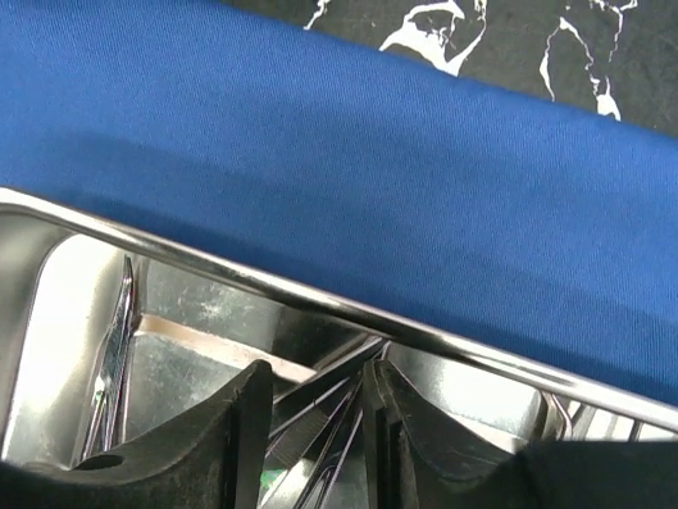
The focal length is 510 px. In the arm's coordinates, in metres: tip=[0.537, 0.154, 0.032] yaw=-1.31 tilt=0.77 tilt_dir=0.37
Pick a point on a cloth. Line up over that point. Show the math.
Cloth: at (574, 240)
Going straight down, the gripper lands at: (318, 363)
Gap right in the picture ≈ 0.075 m
Gap up in the picture ≈ 0.039 m
Picture right, in the arm's axes = (cos(yaw), sin(yaw)) = (cos(-1.31), sin(-1.31)) = (0.258, -0.966)
Picture up, in the arm's axes = (-sin(yaw), cos(yaw)) = (0.966, 0.258)
Move = gap right × picture right + gap up × picture up = 0.075 × (0.258, -0.966) + 0.039 × (0.966, 0.258) = (0.057, -0.062) m
New position = tip + move = (0.537, 0.154) + (0.057, -0.062) = (0.594, 0.092) m
Length of the move = √(0.057² + (-0.062)²) = 0.084 m
Lined up before moving (within 0.02 m)? 0.084 ≥ 0.02, so no
